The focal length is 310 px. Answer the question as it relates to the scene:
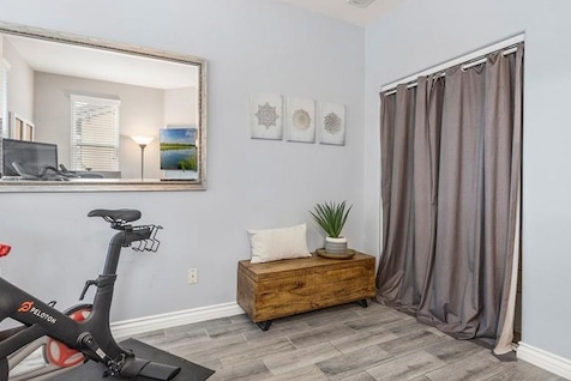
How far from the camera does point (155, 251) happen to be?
80.6 inches

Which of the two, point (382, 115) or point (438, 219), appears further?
point (382, 115)

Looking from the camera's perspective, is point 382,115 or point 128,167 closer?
point 128,167

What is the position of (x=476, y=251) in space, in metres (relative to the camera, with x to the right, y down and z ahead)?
(1.34, 0.43, 2.21)

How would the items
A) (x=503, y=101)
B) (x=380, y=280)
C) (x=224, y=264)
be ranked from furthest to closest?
1. (x=380, y=280)
2. (x=224, y=264)
3. (x=503, y=101)

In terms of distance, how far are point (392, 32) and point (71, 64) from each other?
2641mm

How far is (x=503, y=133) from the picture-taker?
208cm

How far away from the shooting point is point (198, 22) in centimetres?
242

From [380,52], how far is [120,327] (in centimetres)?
325

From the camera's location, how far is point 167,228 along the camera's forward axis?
89.6 inches

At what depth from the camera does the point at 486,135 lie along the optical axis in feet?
7.13

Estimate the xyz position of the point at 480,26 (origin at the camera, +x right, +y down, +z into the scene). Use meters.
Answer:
(1.35, -1.14, 2.26)

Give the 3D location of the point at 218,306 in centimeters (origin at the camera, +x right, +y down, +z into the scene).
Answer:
(-55, 95, 243)

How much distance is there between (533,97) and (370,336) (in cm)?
185

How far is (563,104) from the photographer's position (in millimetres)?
1822

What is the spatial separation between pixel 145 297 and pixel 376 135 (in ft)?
8.26

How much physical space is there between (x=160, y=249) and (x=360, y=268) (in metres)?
1.63

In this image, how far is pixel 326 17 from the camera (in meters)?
2.99

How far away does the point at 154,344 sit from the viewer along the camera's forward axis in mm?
2004

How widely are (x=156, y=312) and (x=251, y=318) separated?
71 cm

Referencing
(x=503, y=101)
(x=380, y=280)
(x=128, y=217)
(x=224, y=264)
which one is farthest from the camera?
(x=380, y=280)

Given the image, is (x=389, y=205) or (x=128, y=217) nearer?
(x=128, y=217)

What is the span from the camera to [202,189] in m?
2.38
